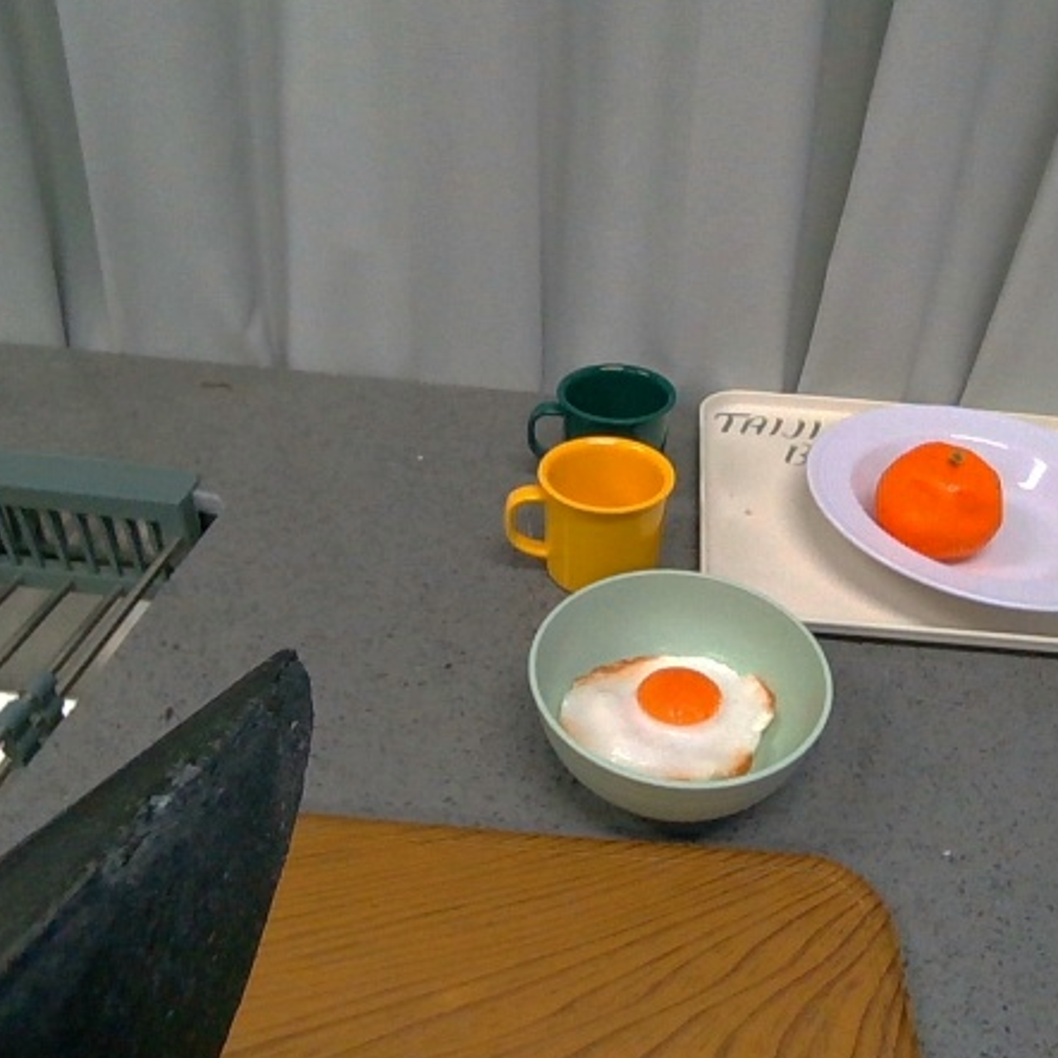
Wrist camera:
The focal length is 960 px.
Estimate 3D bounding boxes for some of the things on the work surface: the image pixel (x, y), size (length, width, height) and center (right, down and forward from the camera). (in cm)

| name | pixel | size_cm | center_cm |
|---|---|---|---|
| light green bowl | [636, 612] | [13.4, 13.2, 5.2] | [7.0, 8.6, 44.1] |

